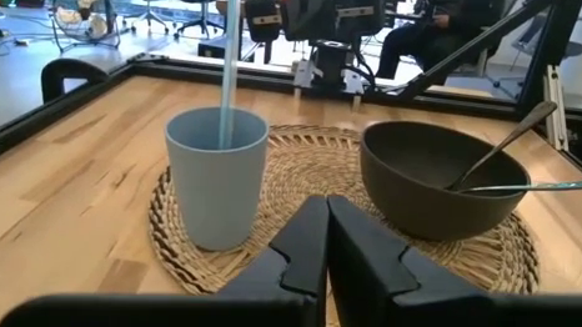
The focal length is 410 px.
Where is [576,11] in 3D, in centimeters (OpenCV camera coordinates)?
(45.5, -24.2, 62.7)

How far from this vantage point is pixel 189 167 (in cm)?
28.8

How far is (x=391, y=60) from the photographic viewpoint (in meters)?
2.714

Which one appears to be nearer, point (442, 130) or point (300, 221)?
point (300, 221)

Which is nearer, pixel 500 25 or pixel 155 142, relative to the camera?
pixel 155 142

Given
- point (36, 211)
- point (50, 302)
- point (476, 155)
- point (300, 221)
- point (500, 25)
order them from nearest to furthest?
point (50, 302) < point (300, 221) < point (36, 211) < point (476, 155) < point (500, 25)

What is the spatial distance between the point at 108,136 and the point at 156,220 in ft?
0.674

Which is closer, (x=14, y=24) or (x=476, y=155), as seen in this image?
(x=476, y=155)

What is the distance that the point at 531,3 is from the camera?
631 millimetres

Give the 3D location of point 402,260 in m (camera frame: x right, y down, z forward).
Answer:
(0.019, 0.016, 0.070)

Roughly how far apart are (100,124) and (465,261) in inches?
18.71

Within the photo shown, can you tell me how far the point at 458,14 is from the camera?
7.523 feet

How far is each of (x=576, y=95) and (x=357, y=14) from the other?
3.910 m

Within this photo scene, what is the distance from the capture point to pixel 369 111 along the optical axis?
0.701 meters

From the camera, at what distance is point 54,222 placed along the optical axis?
1.178 feet

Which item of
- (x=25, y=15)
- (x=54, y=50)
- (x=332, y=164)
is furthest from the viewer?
(x=25, y=15)

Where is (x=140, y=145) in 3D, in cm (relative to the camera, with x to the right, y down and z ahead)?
(-18.8, -2.3, 50.4)

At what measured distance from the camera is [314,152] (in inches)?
20.50

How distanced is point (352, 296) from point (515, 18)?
716 millimetres

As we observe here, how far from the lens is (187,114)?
32.9 cm

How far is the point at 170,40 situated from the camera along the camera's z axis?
3.976 metres

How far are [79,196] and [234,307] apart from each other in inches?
16.34

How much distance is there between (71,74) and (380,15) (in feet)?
1.588
